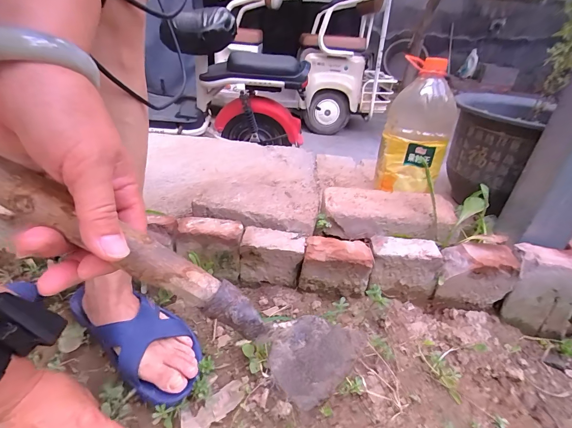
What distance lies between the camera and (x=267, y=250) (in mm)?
519

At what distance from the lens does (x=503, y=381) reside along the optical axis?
44.3cm

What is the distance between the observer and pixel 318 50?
2.165 meters

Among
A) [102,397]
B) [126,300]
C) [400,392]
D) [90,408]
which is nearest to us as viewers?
[90,408]

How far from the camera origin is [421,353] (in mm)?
459

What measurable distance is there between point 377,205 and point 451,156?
0.953 ft

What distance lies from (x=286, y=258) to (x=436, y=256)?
242mm

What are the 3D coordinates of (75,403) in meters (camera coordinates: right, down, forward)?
(-0.221, 0.199, 0.323)

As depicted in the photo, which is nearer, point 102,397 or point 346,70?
point 102,397

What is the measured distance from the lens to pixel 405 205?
23.24 inches

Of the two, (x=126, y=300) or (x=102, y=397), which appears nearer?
(x=102, y=397)

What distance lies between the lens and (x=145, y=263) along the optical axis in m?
0.196

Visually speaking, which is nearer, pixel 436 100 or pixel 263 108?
pixel 436 100

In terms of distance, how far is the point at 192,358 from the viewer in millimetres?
436

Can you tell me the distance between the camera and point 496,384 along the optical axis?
443 mm

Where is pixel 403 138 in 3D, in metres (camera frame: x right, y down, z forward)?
(0.234, -0.150, 0.611)

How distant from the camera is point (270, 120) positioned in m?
1.499

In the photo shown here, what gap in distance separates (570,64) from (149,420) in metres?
0.918

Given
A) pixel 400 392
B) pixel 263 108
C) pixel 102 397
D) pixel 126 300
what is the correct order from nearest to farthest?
pixel 102 397 → pixel 400 392 → pixel 126 300 → pixel 263 108

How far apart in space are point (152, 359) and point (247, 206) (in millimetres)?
287

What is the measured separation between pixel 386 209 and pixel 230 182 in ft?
1.048

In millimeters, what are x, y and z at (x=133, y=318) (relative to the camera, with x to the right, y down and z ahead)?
(-218, 151, 442)

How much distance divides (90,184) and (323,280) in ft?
1.366
